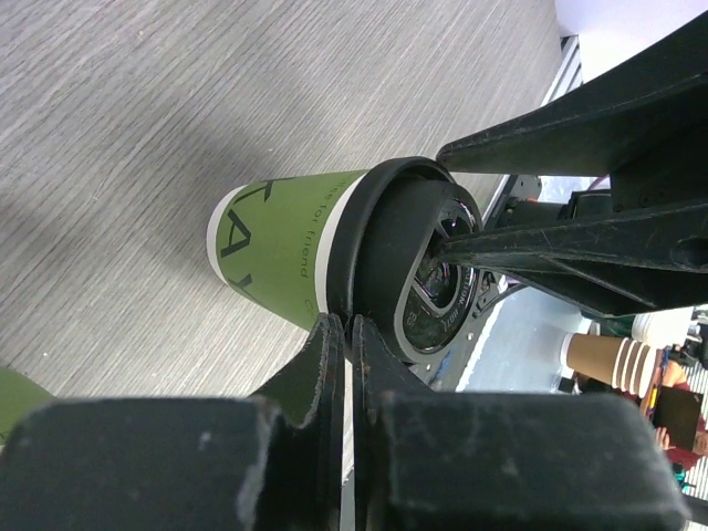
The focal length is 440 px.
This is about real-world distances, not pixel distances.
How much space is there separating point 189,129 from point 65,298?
93 mm

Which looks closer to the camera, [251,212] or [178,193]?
[251,212]

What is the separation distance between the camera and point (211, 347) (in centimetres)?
23.7

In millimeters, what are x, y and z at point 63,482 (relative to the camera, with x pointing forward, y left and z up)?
(30, 20, -15)

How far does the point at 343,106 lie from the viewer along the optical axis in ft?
0.924

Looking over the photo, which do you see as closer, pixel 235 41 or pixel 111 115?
pixel 111 115

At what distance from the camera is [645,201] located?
0.545ft

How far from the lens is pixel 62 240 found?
17.5cm

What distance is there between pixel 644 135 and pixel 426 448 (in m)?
0.164

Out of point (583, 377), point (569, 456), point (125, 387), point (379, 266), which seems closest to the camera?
point (569, 456)

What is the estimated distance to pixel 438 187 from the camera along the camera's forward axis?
0.500 feet

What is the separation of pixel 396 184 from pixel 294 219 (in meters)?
0.040

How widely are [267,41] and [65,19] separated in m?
0.096

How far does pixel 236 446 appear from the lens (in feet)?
0.103

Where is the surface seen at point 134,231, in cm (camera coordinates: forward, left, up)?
(19.6, 10.0, 1.6)

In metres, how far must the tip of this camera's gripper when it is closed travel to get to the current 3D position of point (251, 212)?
0.071

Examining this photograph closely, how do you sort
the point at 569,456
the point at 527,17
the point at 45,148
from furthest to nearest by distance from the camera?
the point at 527,17 → the point at 45,148 → the point at 569,456

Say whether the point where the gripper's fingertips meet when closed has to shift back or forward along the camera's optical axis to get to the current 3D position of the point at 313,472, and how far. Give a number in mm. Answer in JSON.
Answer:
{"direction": "back", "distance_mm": 94}

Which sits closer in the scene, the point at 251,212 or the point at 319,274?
the point at 319,274

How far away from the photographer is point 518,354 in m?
0.610

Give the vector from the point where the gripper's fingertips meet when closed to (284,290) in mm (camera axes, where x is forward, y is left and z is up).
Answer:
(17, 23, 10)

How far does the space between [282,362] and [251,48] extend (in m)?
0.183

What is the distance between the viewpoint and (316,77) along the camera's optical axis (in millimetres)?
262

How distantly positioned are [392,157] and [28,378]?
0.845 feet

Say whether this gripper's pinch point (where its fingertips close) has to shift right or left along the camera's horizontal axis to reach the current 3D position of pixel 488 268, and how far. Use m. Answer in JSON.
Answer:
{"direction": "right", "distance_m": 0.056}

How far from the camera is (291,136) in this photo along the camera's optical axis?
0.254 metres

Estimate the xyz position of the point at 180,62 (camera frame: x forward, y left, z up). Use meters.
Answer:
(0.199, 0.080, 0.095)
